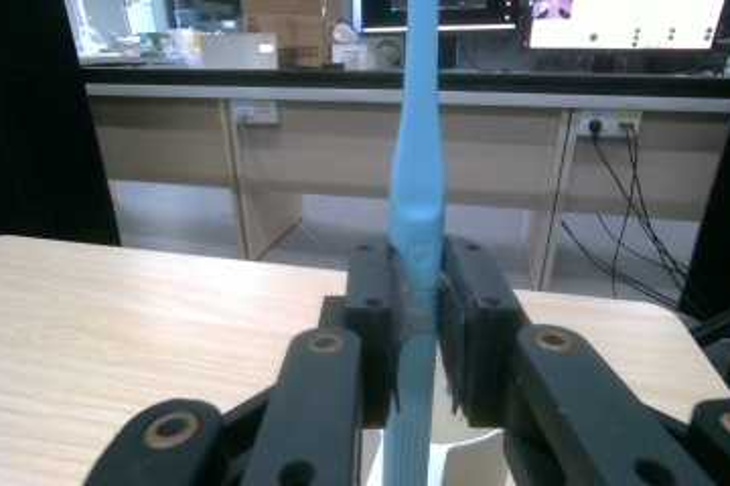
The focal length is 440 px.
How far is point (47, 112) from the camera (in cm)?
111.6
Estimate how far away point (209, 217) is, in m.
2.284
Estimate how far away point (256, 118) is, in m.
1.541
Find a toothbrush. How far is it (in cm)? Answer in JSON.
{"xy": [418, 156], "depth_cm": 9.1}
